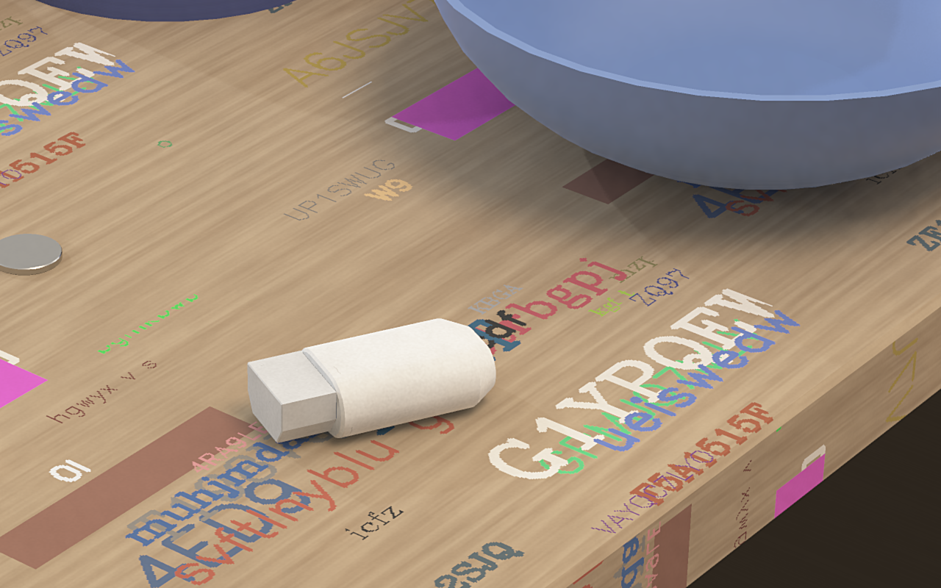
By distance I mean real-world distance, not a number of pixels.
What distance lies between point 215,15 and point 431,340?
214mm

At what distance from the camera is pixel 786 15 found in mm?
1062

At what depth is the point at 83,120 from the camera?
1.012 metres

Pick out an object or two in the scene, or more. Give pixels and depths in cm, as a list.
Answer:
- plug (371, 381): 87.0 cm

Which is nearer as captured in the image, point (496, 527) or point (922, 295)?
point (496, 527)

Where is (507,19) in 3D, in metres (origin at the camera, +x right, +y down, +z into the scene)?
(0.010, -0.075, 1.029)

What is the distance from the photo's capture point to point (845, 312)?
932 millimetres

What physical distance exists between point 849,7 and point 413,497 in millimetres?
269

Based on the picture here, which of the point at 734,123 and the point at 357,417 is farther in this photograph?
the point at 734,123

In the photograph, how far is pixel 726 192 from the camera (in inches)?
38.78

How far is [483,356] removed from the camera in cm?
88.3

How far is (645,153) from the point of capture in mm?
950

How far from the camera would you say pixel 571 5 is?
1.050 metres

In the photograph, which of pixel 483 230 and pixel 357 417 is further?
pixel 483 230

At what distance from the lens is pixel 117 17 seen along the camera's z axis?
1066 mm

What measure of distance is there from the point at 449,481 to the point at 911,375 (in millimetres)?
141

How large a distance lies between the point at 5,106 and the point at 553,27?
5.99 inches

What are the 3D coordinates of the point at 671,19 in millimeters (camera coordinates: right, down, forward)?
(57, -77, 1060)
